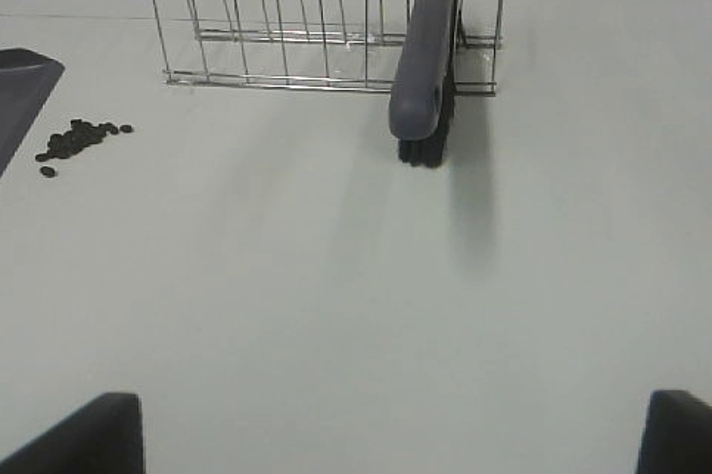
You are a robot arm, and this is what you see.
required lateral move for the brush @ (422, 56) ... Right.
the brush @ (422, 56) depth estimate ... 0.461m.
